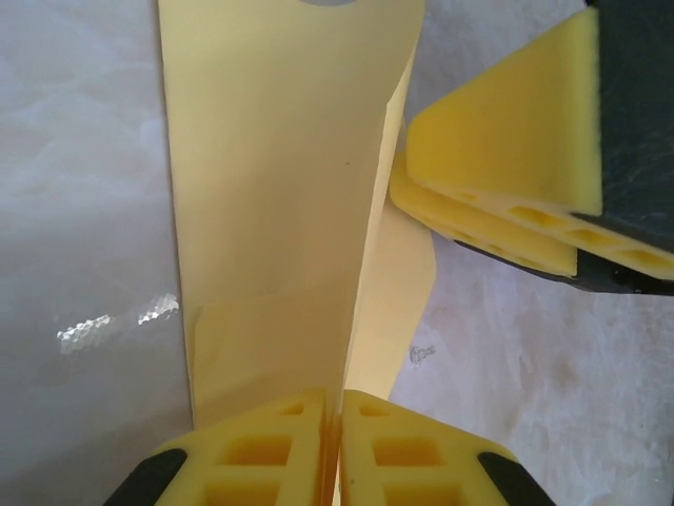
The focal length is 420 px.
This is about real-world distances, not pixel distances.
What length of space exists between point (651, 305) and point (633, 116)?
376 millimetres

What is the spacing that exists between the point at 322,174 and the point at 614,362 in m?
0.25

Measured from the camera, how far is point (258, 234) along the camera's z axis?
114 mm

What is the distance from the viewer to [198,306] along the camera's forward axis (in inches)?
3.88

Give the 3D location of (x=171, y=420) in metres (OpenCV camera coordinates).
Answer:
(-0.035, 0.036, 0.090)

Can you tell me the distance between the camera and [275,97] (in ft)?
0.41

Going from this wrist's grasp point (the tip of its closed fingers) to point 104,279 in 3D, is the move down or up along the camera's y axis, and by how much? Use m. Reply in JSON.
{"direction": "up", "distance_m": 0.029}

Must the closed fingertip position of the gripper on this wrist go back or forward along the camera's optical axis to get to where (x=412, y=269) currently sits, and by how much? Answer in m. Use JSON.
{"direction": "forward", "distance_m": 0.057}

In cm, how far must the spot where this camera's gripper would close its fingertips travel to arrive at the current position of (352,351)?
3.5

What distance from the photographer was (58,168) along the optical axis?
84 millimetres

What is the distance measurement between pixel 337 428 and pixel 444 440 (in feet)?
0.07

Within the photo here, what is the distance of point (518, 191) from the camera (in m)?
0.07

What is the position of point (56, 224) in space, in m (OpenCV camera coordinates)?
(-0.055, -0.007, 0.082)

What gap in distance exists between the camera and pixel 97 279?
0.280 ft

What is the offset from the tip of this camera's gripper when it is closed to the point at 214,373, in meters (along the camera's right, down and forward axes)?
(-0.028, -0.007, 0.004)

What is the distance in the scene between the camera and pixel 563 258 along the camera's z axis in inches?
4.53

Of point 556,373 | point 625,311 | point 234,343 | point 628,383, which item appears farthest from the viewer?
point 625,311

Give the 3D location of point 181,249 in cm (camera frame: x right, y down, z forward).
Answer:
(-3.5, -0.2, 9.8)

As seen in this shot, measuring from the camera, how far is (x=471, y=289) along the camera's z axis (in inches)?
6.83

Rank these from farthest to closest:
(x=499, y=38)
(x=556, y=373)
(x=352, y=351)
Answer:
(x=499, y=38), (x=556, y=373), (x=352, y=351)

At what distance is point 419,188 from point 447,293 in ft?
0.20

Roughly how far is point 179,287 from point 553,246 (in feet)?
0.32

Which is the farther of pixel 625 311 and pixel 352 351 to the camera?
pixel 625 311

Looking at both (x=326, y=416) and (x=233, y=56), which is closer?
(x=326, y=416)

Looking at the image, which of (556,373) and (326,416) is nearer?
(326,416)

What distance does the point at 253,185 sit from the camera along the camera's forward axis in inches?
4.53

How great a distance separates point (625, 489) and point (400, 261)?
0.22 meters
